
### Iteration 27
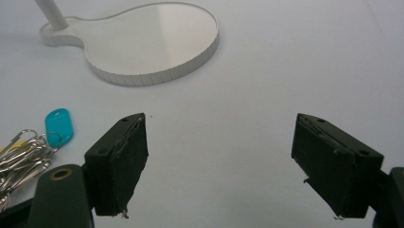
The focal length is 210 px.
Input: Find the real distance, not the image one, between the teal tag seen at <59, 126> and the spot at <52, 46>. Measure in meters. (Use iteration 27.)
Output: Somewhere around 0.164 meters.
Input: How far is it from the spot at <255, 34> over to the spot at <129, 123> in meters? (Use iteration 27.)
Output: About 0.230 meters apart.

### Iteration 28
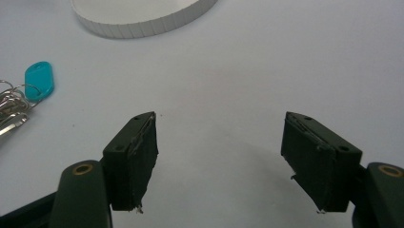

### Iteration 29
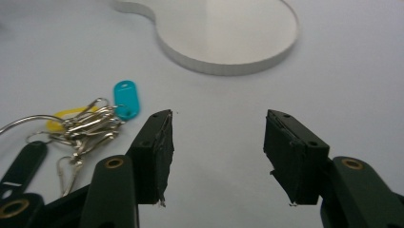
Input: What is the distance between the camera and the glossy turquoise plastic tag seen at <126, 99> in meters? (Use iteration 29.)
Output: 0.195 meters from the camera.
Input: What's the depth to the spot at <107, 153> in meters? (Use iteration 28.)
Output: Around 0.065 meters.
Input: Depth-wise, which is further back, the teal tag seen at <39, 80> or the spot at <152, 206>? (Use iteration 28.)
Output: The teal tag seen at <39, 80> sits farther back.
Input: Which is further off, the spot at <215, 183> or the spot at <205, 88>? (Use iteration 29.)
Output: The spot at <205, 88> sits farther back.
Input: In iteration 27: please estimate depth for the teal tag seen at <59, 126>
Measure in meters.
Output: Approximately 0.191 meters.
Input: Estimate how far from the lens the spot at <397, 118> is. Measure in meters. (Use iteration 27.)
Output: Around 0.173 meters.
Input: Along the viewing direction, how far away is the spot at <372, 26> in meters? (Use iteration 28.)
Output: Somewhere near 0.169 meters.
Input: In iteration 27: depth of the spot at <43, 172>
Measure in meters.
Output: Depth: 0.166 meters.
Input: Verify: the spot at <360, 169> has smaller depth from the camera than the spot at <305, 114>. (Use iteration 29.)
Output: yes
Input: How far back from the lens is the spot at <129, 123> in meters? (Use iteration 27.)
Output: About 0.084 meters.
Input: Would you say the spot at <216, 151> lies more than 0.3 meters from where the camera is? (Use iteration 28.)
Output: no
